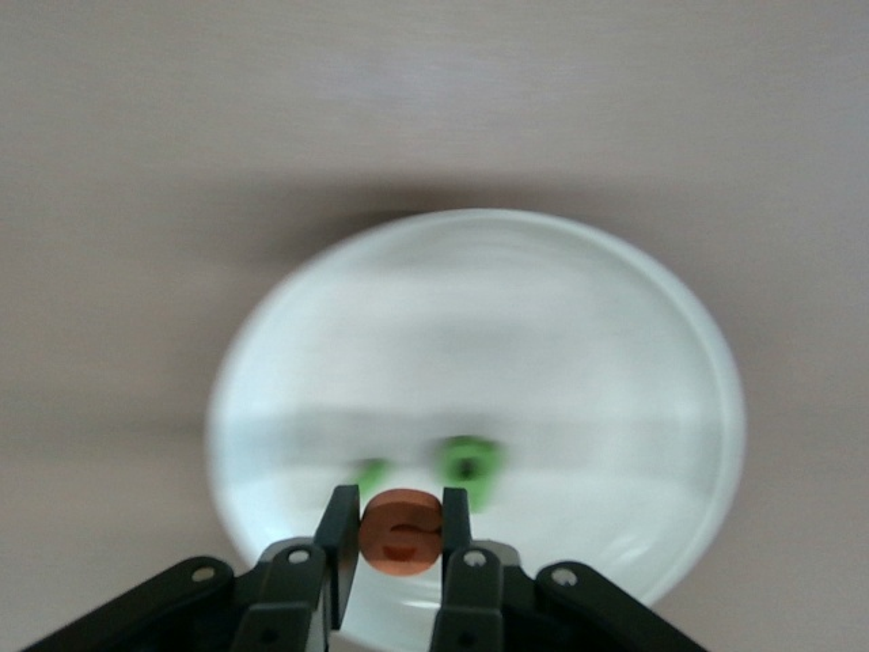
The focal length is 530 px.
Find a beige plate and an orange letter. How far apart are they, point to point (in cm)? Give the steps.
Beige plate: pixel (678, 341), depth ≈ 19.3 cm
Orange letter: pixel (402, 533), depth ≈ 14.9 cm
Offset in the image plane ≈ 11.2 cm
Depth offset = 19.3 - 14.9 = 4.4 cm
Total distance = √(offset in the image plane² + depth offset²) = √(11.2² + 4.4²) = 12.0 cm
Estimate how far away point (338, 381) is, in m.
0.212
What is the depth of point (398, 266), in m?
0.193
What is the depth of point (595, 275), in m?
0.191
